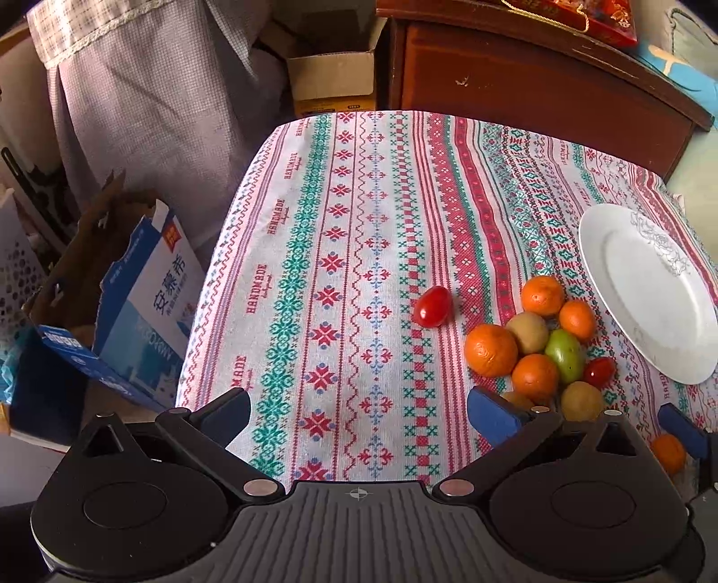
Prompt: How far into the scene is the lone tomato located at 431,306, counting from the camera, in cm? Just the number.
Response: 20.3

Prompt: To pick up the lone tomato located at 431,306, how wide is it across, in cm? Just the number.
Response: 2.2

